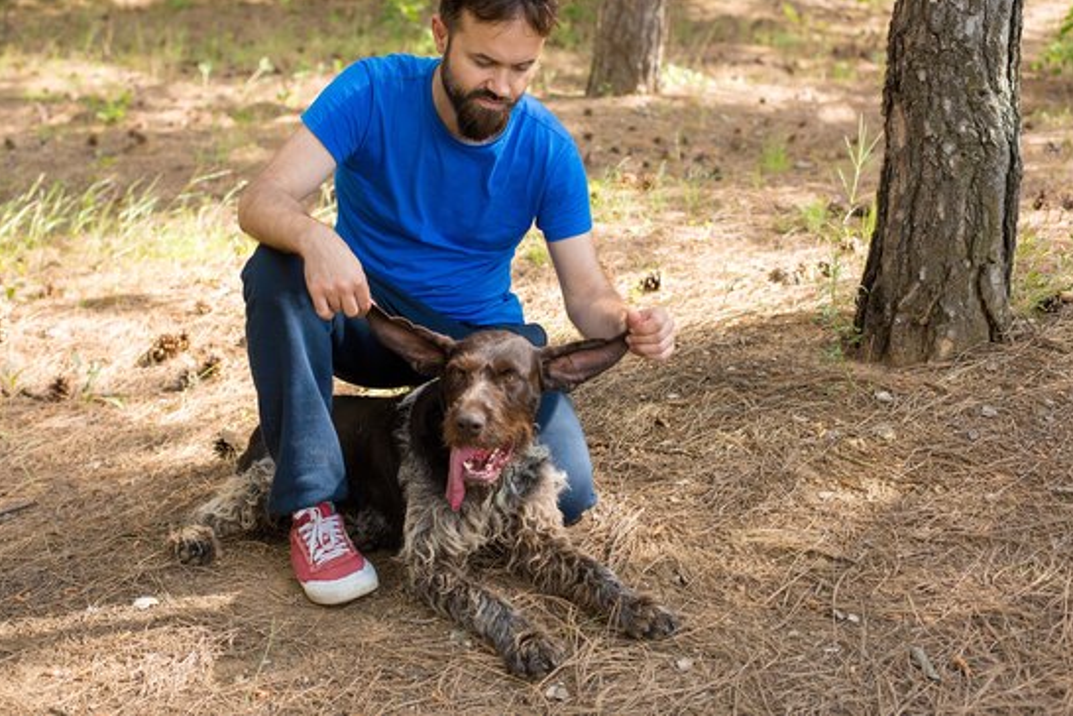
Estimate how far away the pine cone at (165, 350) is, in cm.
582.8
